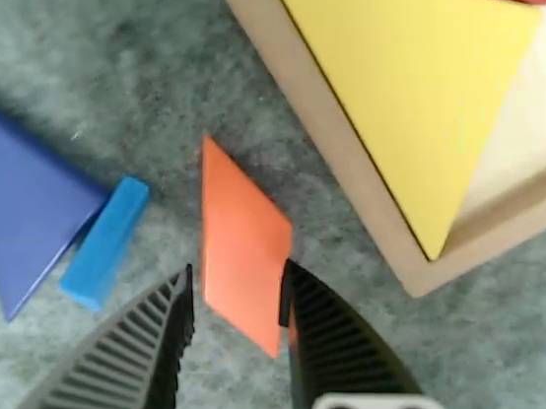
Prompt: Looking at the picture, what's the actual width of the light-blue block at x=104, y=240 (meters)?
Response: 0.012

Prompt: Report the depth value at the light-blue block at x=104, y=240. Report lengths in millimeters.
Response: 119

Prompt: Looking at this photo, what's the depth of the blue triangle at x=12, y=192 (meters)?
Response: 0.117

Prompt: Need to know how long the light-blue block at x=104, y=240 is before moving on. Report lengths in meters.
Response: 0.036

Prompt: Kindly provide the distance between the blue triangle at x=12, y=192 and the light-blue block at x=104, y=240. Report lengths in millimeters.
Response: 27

